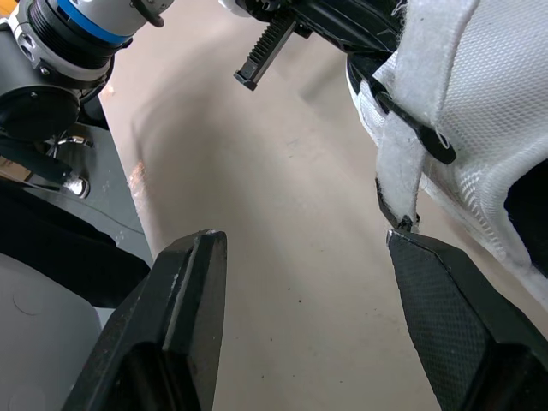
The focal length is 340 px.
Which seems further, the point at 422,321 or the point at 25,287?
the point at 25,287

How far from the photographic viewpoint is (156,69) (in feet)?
1.18

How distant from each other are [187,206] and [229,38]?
0.16 m

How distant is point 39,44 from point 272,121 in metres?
0.16

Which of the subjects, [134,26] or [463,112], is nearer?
[463,112]

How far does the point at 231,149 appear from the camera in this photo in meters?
0.24

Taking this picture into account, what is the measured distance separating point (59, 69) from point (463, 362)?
0.27m

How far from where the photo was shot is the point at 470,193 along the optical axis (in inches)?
3.50

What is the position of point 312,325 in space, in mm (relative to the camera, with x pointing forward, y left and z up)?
(155, -17, -55)

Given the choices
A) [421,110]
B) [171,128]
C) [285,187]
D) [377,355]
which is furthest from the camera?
[171,128]

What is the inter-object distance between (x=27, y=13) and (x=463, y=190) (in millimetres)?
273

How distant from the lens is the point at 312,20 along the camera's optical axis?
0.15 meters

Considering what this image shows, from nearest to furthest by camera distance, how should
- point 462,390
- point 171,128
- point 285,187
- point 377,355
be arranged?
point 462,390, point 377,355, point 285,187, point 171,128

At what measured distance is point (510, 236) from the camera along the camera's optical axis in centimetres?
9.0

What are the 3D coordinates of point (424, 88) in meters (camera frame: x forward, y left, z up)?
(0.082, -0.037, 0.030)

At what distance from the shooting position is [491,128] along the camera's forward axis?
0.08 metres

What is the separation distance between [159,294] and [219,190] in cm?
17.1

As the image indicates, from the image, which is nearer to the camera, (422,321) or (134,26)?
(422,321)

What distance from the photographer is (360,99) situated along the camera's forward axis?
0.14 meters

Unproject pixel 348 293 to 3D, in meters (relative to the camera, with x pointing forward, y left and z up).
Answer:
(0.152, -0.033, -0.039)

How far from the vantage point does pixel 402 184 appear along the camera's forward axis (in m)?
0.10

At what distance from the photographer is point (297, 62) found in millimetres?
237
